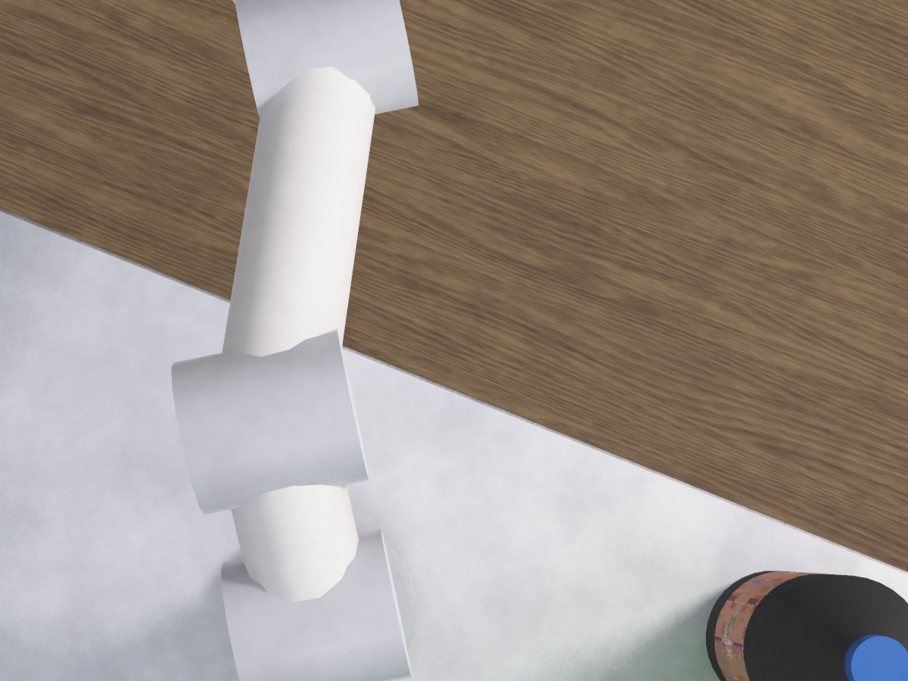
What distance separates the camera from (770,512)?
2221 mm

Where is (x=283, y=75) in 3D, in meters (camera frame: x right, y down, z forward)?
(-0.095, -0.148, 1.119)

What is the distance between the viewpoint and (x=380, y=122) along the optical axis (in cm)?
226.0

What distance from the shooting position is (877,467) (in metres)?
2.228

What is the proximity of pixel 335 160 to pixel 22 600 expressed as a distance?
0.395 metres

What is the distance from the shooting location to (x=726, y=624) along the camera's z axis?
4.026ft

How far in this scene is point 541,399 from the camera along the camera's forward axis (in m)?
2.230

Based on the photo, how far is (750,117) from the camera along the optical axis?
2267 millimetres

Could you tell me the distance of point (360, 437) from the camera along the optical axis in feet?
3.577

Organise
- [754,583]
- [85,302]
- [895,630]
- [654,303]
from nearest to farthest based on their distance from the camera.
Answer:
[895,630], [754,583], [85,302], [654,303]

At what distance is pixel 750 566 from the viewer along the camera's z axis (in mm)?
1310

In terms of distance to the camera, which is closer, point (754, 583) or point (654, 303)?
point (754, 583)

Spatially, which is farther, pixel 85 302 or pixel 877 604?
pixel 85 302

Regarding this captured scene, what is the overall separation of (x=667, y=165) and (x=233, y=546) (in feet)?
3.545

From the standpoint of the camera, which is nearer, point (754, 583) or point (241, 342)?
point (241, 342)

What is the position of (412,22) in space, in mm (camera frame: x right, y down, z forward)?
(-47, -361, 2272)

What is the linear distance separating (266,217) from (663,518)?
1.222ft

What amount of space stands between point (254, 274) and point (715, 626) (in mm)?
395

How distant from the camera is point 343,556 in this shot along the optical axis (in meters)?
1.087

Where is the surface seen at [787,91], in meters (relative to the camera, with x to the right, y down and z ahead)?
(0.378, -0.282, 2.270)

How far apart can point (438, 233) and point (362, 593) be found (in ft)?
3.921

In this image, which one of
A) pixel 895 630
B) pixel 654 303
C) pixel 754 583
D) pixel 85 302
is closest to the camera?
pixel 895 630

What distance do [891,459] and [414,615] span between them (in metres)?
1.087
